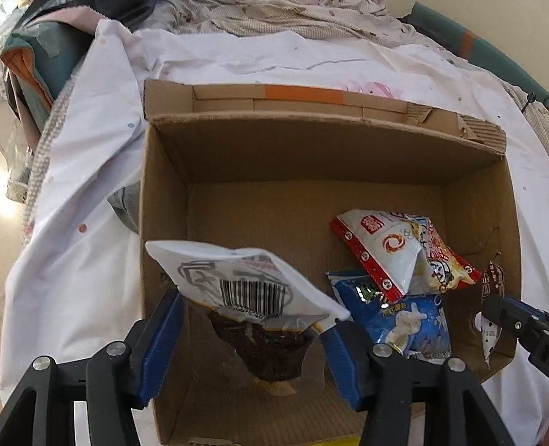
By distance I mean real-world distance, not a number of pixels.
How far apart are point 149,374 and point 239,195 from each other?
0.589ft

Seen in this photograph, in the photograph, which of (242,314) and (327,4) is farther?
(327,4)

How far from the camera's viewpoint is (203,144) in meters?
0.160

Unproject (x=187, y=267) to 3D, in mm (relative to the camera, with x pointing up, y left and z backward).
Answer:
(-16, 32, -95)

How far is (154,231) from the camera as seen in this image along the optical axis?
0.133m

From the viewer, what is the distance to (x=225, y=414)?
14.1 cm

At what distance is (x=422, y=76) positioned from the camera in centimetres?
54.4

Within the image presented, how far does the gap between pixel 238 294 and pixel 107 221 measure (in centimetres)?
23.1

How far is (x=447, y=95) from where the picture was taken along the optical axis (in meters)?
0.524

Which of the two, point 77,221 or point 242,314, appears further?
point 77,221

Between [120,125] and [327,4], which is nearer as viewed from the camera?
[120,125]

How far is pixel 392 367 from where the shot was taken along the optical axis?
2.64 inches

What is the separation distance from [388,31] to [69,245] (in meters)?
1.086

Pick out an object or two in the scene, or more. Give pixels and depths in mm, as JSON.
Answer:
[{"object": "blue packet", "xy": [409, 320], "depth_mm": 172}, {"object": "open cardboard box", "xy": [334, 124], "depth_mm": 146}, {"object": "white-backed packet", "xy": [246, 284], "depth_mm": 95}]

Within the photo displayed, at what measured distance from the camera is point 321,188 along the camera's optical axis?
0.792ft

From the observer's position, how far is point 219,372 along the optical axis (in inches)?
7.48

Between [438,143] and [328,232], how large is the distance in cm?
12.1

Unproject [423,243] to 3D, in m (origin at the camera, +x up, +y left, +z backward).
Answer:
(-0.016, -0.124, -0.198)
